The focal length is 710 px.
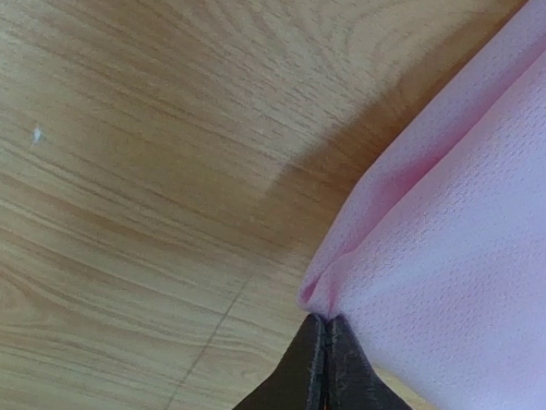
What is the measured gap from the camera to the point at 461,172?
6.35 inches

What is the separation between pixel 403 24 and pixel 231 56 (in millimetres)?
38

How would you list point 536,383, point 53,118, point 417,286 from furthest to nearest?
point 536,383, point 417,286, point 53,118

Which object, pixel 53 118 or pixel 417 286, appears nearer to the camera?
pixel 53 118

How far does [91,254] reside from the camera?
0.158 m

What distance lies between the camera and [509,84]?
0.520 ft

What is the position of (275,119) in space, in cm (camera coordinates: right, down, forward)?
(0.1, -1.8, 15.4)

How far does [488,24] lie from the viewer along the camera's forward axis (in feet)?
0.511

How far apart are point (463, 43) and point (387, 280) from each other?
0.057 metres

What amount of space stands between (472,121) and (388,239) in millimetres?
33

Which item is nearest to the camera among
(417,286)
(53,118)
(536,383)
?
(53,118)

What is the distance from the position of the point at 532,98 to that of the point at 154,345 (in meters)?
0.106

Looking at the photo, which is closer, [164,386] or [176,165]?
[176,165]

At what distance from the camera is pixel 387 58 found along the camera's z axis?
15.4cm

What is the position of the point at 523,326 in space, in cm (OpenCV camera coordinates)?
(6.8, 3.3, 18.5)

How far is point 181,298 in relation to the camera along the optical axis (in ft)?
0.550

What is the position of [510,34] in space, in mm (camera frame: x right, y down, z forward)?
(53, -38, 156)

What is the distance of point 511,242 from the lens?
17.2 cm

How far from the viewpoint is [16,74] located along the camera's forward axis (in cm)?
13.9

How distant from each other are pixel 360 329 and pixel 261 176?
44 mm

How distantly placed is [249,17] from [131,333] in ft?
0.253

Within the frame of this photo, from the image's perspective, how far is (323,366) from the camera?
0.367ft

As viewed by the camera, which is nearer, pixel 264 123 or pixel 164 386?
pixel 264 123
